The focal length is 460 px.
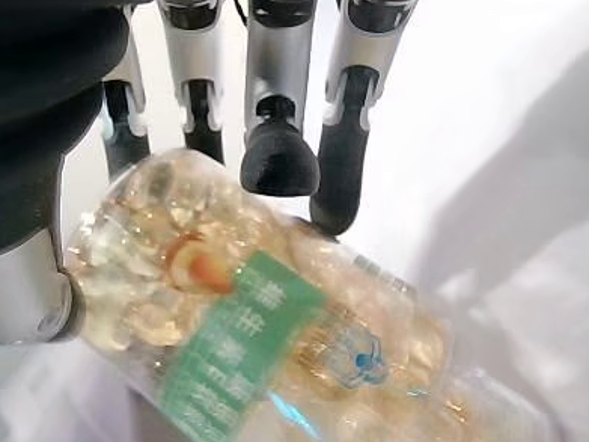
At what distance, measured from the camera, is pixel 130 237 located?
0.307ft

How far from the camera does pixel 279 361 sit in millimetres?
91

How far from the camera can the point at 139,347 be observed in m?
0.092

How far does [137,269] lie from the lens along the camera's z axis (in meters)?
0.092

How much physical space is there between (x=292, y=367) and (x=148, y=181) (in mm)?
49

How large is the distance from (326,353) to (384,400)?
0.047 ft

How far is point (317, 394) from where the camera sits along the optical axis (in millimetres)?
93

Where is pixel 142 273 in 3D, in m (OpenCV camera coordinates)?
(-0.031, 0.011, 0.092)

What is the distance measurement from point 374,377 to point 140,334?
47 millimetres

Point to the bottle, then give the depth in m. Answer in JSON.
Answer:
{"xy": [314, 377], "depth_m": 0.092}

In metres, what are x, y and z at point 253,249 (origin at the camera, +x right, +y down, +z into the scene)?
(-0.009, 0.006, 0.096)

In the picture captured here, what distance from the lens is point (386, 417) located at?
94mm

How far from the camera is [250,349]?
9.1 centimetres

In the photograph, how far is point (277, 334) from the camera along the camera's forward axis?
9.1 cm
